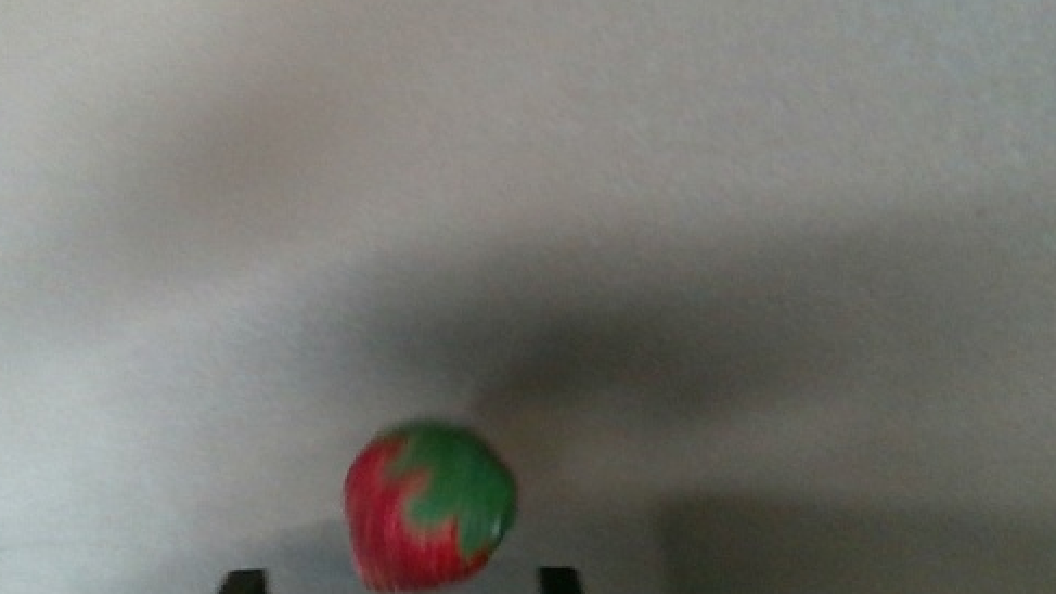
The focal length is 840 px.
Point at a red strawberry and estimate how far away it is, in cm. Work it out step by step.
Location: (432, 495)
Endpoints: (345, 507), (514, 507)
Size in pixels = 514 - 345 = 169 px
Physical size ≈ 3.2 cm
Distance = focal length * physical size / size in pixels = 840 * 3.2 / 169 = 15.9 cm
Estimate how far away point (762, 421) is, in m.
0.141
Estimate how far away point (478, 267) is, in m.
0.163
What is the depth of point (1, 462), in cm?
26.8
